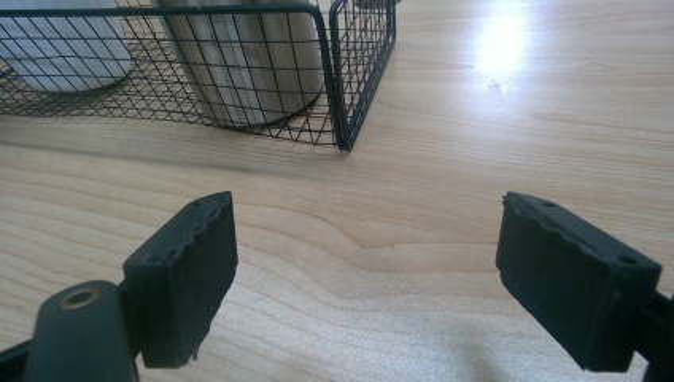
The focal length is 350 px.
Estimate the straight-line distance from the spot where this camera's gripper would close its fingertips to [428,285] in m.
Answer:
0.05

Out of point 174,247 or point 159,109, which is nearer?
point 174,247

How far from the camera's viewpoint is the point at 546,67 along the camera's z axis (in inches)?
8.91

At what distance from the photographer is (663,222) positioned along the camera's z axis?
138mm

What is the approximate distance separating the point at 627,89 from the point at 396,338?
0.655 feet

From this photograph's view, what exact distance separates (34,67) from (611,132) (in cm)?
39.1

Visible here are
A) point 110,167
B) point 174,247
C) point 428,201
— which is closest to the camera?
point 174,247

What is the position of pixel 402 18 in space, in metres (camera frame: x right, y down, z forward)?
(0.060, -0.156, 0.311)

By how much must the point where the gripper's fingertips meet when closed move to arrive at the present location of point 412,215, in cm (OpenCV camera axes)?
(2.6, 0.5, 4.6)

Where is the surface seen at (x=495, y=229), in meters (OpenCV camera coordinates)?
(0.068, 0.017, 0.147)

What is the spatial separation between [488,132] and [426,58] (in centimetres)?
9.5

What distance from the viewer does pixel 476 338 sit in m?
0.12

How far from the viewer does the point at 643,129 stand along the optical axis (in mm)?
175

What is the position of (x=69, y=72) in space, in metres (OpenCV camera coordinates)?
(-0.212, -0.094, 0.271)

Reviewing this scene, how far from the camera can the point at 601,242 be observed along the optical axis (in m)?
0.07

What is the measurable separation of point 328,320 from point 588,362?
0.275 feet

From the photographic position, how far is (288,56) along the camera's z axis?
0.627ft

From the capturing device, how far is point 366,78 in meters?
0.23

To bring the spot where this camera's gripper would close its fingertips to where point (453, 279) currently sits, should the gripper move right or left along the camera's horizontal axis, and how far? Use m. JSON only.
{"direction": "right", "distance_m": 0.037}

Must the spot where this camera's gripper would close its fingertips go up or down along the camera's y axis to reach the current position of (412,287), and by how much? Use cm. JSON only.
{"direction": "down", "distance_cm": 3.1}

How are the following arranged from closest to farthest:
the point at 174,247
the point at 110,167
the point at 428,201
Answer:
1. the point at 174,247
2. the point at 428,201
3. the point at 110,167

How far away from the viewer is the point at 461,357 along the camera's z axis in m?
0.12

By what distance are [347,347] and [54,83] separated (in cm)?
31.5

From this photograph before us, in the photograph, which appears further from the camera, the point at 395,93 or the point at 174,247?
the point at 395,93

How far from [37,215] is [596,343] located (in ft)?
0.83

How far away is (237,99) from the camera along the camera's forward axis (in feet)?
0.66
